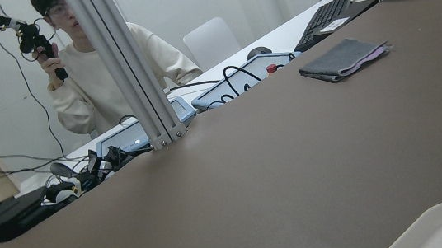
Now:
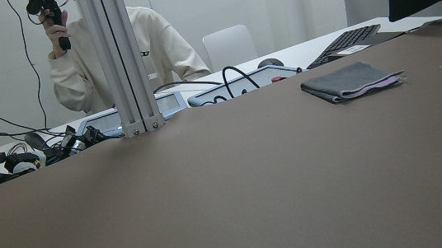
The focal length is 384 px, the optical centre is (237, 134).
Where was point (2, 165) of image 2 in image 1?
[45, 197]
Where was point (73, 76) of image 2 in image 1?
[75, 102]
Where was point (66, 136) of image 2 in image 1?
[90, 159]
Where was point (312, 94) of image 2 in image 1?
[311, 77]
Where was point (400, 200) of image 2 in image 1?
[413, 155]
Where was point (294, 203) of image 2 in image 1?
[327, 176]
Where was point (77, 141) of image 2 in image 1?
[103, 162]
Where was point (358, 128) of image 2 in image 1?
[362, 101]
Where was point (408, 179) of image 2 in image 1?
[415, 136]
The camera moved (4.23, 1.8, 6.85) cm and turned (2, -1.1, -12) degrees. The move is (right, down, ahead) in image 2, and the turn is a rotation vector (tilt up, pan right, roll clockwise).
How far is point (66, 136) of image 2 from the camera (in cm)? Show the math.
Same point in image 1: (90, 159)
Lens distortion: small
Corrected for the turn = (90, 159) rotated by (-2, 1.1, 12) degrees = (95, 142)
Disparity in x = 95 - 66 = 29 px
Pixels from centre = 95 - 237 = -142 px
Depth = (focal length × move right - pixels from centre × move ahead) / disparity = (384 × 4.23 - (-142) × 6.85) / 29 = (1624.32 - (-972.7)) / 29 = 2597.02 / 29 = 89.6 cm
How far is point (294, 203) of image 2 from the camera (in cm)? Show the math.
Same point in image 1: (327, 176)
Lens distortion: small
Corrected for the turn = (327, 176) rotated by (-2, 1.1, 12) degrees = (323, 209)
Disparity in x = 323 - 294 = 29 px
Pixels from centre = 323 - 237 = 86 px
Depth = (focal length × move right - pixels from centre × move ahead) / disparity = (384 × 4.23 - 86 × 6.85) / 29 = (1624.32 - 589.1) / 29 = 1035.22 / 29 = 35.7 cm
